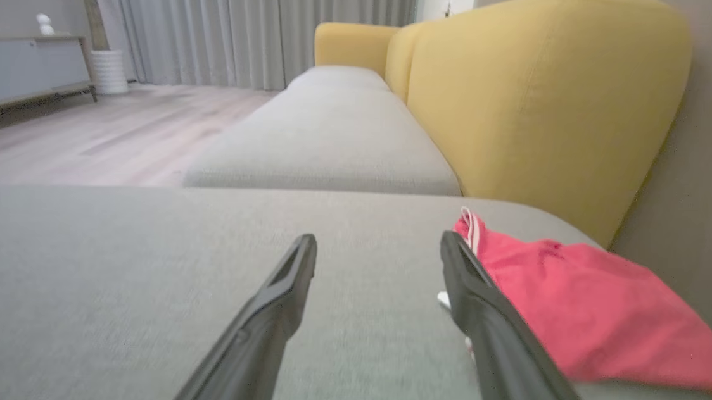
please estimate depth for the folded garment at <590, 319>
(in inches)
8.0
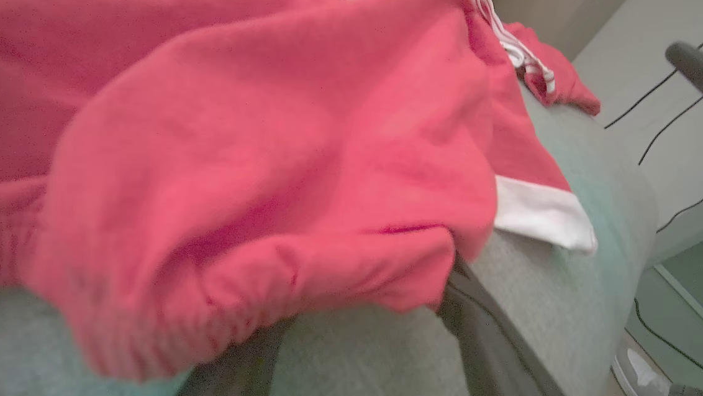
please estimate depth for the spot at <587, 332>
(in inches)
6.5
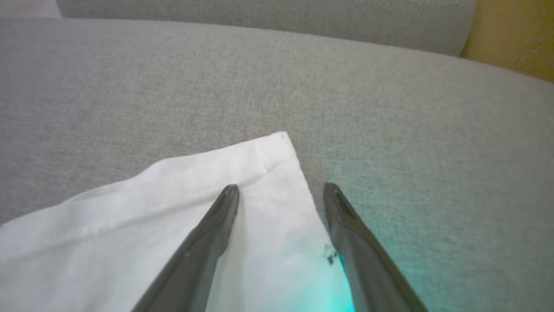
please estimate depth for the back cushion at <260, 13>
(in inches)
9.6
